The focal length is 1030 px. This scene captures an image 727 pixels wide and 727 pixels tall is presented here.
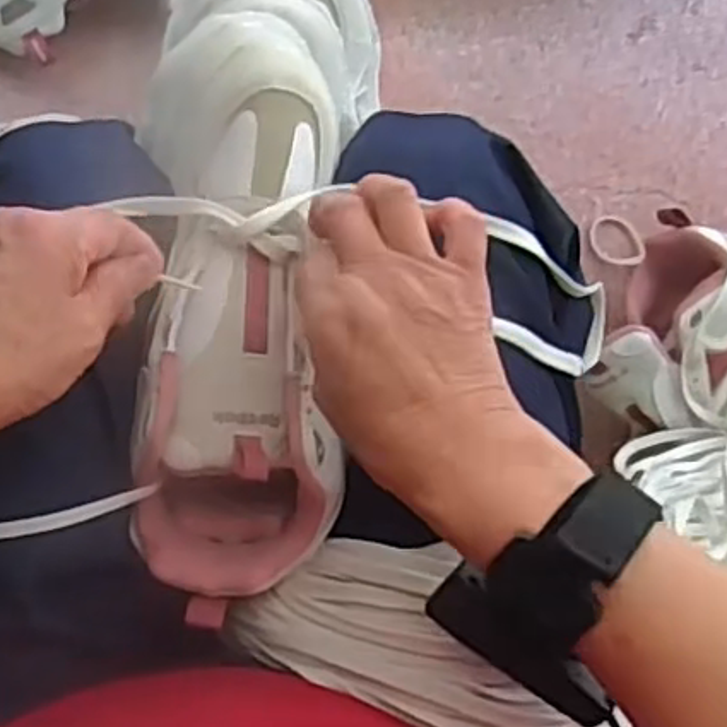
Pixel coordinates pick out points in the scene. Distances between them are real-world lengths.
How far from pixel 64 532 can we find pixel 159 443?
0.056 meters

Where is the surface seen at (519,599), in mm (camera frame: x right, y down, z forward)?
(51, 79, 359)

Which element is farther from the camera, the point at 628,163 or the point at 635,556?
the point at 628,163

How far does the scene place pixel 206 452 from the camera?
42.0 centimetres

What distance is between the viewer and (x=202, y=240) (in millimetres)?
430

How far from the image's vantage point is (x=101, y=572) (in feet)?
1.435

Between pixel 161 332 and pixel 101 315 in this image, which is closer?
pixel 101 315

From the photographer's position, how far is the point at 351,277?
383 mm

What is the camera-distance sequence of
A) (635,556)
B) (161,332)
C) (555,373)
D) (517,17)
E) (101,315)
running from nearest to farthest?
(635,556), (101,315), (161,332), (555,373), (517,17)

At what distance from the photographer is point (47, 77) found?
0.908m

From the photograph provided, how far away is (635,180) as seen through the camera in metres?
0.980

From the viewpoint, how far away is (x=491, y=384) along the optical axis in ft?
1.268

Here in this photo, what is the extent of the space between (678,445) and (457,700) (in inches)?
16.37

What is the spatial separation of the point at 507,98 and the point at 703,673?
0.727 m

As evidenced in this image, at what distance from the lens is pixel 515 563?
1.152ft

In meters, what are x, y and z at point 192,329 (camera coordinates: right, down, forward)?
(-0.073, -0.015, 0.425)

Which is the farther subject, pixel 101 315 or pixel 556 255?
pixel 556 255

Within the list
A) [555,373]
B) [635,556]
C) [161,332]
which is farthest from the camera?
[555,373]

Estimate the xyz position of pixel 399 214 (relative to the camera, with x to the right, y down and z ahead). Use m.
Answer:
(0.013, -0.058, 0.401)

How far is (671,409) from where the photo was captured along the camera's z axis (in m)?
0.843

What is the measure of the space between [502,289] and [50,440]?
205 mm

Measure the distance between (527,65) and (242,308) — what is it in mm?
631

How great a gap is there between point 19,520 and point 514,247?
0.241 m
